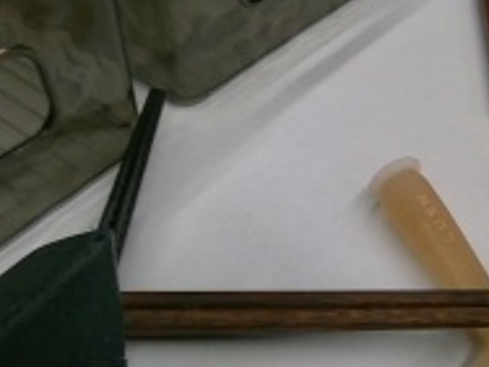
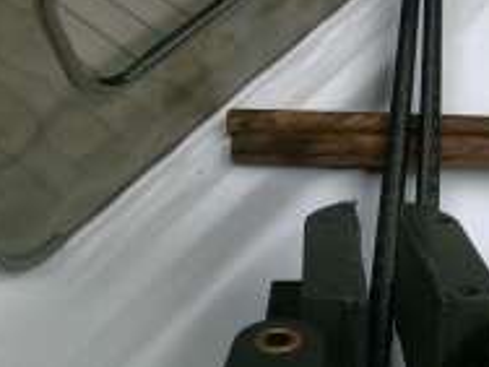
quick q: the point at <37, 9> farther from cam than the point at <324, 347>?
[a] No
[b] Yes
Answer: b
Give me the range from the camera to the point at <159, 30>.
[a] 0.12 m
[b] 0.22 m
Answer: a
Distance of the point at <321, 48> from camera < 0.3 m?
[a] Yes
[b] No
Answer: a
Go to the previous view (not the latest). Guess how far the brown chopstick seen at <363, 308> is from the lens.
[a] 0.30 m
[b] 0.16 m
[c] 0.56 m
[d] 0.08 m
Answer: b
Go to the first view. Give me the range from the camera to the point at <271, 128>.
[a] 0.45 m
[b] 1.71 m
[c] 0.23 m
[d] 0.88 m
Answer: c
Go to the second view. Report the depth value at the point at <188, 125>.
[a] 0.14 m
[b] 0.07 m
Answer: a
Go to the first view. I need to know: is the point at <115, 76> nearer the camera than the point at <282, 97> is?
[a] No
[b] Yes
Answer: b
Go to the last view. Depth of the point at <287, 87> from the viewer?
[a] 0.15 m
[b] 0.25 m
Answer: a
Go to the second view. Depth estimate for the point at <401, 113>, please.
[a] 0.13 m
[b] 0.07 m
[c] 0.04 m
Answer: a
